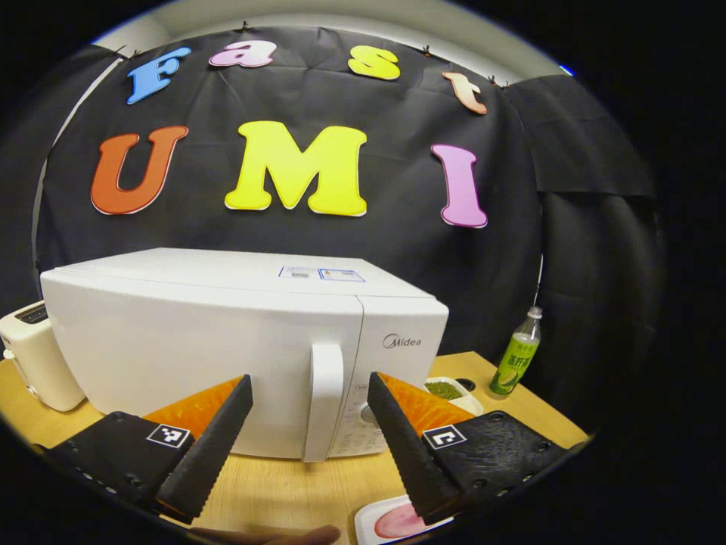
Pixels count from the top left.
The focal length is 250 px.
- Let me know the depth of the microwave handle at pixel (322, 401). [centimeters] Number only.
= 14.2
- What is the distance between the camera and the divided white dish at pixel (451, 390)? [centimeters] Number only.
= 40.0
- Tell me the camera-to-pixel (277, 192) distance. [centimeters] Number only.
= 53.3
